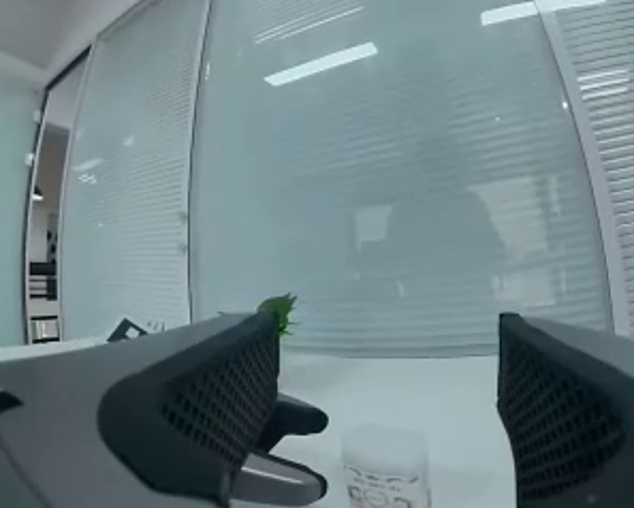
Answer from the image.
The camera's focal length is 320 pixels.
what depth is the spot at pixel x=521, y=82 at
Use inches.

The camera is 21 in from the spot at pixel x=521, y=82.

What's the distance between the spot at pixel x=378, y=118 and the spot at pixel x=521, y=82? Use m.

I get 0.34 m.

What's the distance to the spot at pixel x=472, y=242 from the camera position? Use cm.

Roughly 61 cm.

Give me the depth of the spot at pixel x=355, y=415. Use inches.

Approximately 19 in.

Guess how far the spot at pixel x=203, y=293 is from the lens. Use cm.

99 cm or so.

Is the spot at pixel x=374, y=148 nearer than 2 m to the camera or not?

Yes

